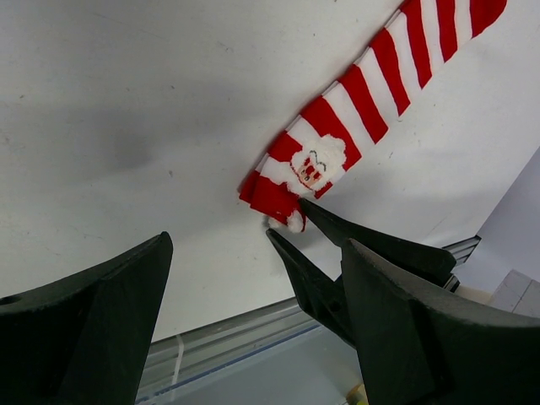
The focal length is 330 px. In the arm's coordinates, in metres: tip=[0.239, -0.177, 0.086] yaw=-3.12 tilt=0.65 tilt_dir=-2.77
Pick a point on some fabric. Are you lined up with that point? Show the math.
Fabric: pixel (343, 122)
Spot straight below the gripper: (184, 166)
Error right in the image ≈ 0.118 m
Error up in the image ≈ 0.004 m
Image right, in the arm's axes = (cos(yaw), sin(yaw)) = (cos(-3.12), sin(-3.12)) = (-1.000, -0.022)
Image up, in the arm's axes = (-sin(yaw), cos(yaw)) = (0.022, -1.000)
Move = error right × image right + error up × image up = 0.118 × (-1.000, -0.022) + 0.004 × (0.022, -1.000) = (-0.118, -0.007) m
Goal = tip + move = (0.239, -0.177) + (-0.118, -0.007) = (0.121, -0.184) m
Length of the move = √((-0.118)² + (-0.007)²) = 0.118 m
Lined up (within 0.02 m)? 0.118 ≥ 0.02, so no
